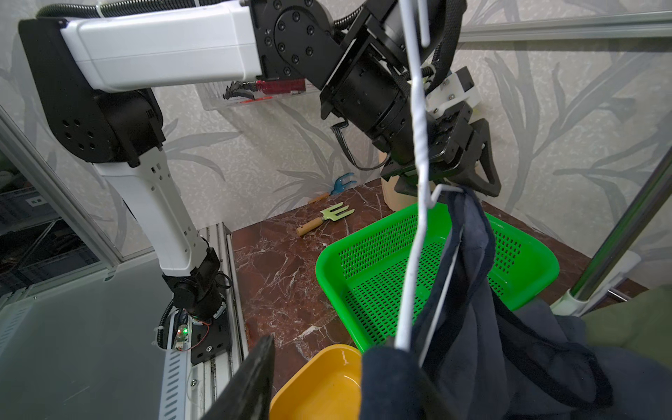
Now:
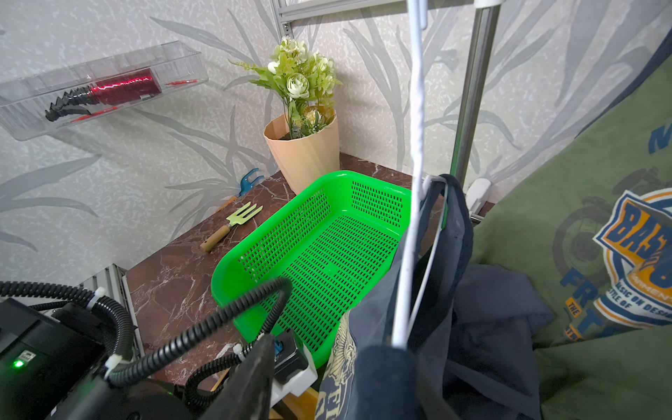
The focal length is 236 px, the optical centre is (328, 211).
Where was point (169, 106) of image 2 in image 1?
[301, 103]
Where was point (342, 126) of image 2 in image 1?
hidden
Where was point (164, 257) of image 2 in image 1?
[263, 229]
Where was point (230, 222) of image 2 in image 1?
[323, 215]
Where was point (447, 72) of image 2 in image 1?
[613, 121]
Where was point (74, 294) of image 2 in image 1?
moved
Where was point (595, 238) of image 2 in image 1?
out of view
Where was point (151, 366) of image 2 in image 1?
moved
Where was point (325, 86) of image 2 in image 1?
hidden
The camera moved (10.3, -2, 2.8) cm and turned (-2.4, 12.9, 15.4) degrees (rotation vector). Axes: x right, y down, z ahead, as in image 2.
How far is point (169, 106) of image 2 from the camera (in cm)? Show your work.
Match in image 1: (301, 103)
Lens distortion: small, but non-square pixels can throw off triangulation
Estimated depth ≈ 61.4 cm
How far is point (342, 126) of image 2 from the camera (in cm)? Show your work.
Match in image 1: hidden, so can't triangulate
Estimated depth ≈ 79.4 cm
